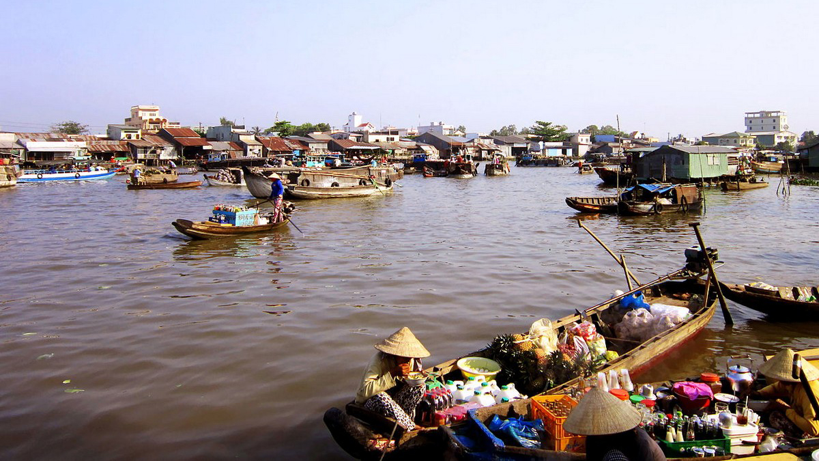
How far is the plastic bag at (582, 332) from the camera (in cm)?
601.6
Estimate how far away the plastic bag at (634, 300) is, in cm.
709.0
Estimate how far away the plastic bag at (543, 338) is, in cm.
569.9
